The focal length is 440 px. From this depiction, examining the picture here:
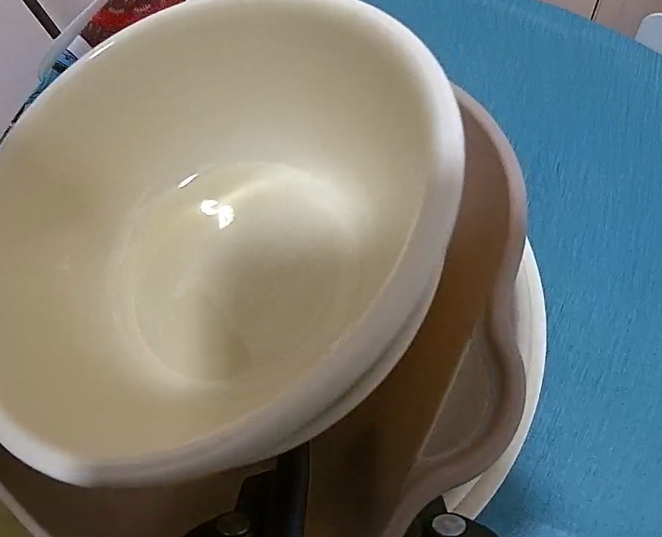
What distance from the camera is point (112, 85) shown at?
12.2 centimetres

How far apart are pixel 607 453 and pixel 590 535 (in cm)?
3.4

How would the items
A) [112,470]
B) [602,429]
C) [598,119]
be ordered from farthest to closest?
[598,119] → [602,429] → [112,470]

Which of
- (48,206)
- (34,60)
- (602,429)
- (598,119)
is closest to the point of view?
(48,206)

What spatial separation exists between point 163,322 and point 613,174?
20.7 centimetres

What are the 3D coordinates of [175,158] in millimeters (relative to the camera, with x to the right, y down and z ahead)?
(-56, -41, 150)

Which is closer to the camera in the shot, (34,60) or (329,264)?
(329,264)

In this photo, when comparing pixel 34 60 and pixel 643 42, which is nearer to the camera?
pixel 643 42

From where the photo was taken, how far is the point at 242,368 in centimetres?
12.7

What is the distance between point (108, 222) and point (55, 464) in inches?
3.94

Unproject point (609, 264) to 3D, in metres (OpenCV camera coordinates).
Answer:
(0.121, -0.006, 0.163)

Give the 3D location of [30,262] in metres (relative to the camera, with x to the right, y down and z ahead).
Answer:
(-0.090, -0.005, 0.109)

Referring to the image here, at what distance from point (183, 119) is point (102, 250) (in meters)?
0.054

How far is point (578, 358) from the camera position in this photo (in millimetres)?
152

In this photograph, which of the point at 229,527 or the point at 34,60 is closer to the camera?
the point at 229,527

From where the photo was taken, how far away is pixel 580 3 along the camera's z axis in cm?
20.9

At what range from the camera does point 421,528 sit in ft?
0.244

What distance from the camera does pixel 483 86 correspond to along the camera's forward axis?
204mm

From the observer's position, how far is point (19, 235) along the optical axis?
10.7cm

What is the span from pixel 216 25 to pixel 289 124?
41 mm

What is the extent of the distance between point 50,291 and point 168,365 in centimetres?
4.5

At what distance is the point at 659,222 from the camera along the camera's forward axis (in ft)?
0.543

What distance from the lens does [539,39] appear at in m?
0.213
